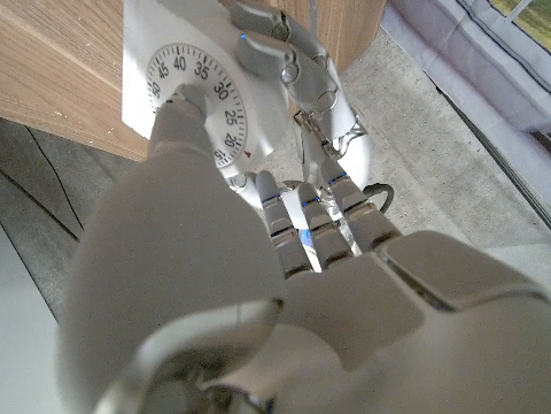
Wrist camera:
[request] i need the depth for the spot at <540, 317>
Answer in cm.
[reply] 5.0 cm
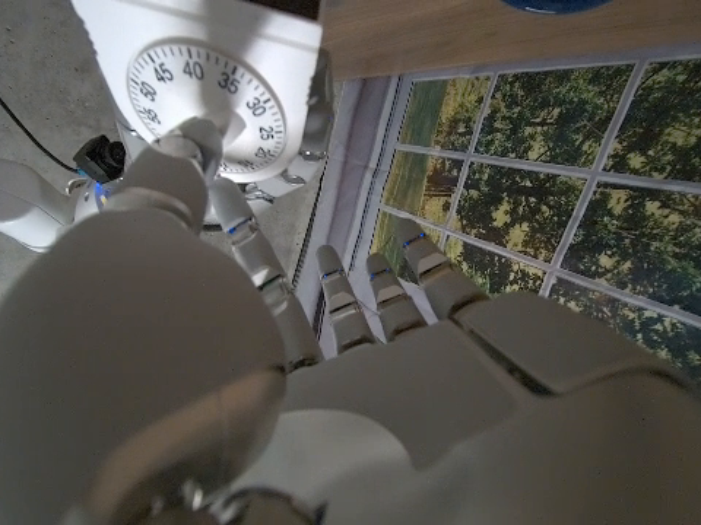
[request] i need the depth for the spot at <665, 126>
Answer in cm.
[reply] 42.5 cm
